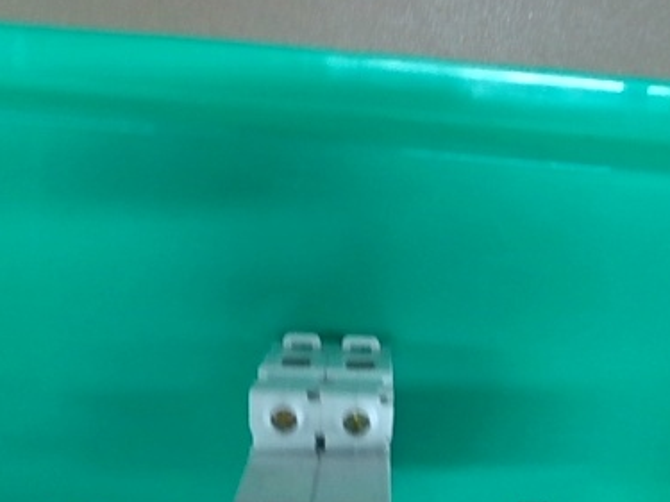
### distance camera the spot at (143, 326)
about 21 cm

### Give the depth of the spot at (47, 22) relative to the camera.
about 19 cm

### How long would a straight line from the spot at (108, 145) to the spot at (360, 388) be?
about 10 cm

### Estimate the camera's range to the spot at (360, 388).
about 18 cm

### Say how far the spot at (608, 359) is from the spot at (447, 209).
about 7 cm

